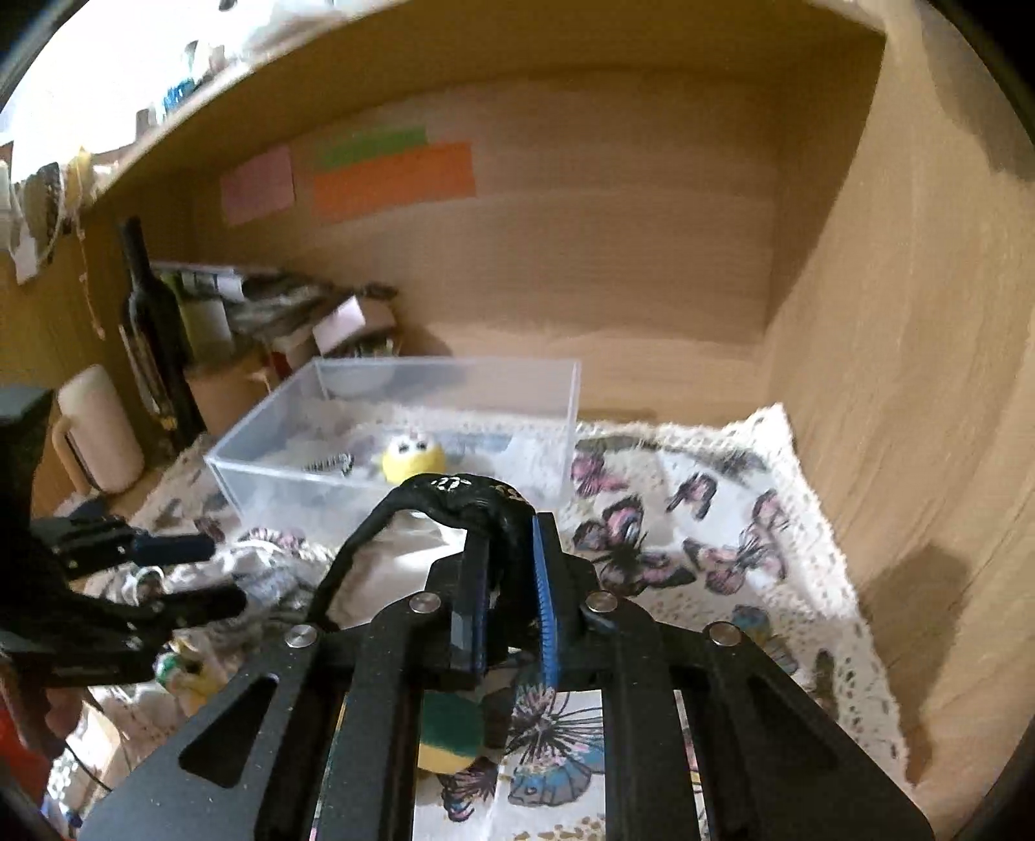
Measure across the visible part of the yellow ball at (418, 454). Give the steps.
Physical size ≈ 4.8 cm
Endpoints: (380, 465), (442, 448)
Size in the image = √((442 - 380)² + (465 - 448)²) = 64 px
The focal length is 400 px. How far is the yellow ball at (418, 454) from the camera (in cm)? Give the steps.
Distance from the camera = focal length × physical size / size in the image = 400 × 4.8 / 64 = 30.0 cm
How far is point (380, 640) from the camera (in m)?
0.064
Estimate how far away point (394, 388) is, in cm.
37.0
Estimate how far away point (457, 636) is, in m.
0.069
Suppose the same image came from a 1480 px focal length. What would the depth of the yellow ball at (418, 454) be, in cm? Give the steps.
Distance from the camera = focal length × physical size / size in the image = 1480 × 4.8 / 64 = 111.0 cm
